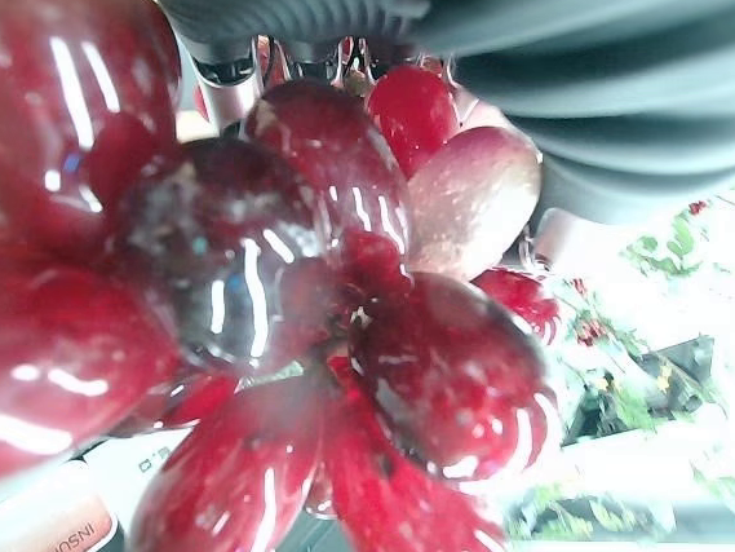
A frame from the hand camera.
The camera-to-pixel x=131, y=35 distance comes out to 7.6 centimetres.
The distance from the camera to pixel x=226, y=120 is 12.8 centimetres.
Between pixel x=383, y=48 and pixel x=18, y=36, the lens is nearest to pixel x=18, y=36.
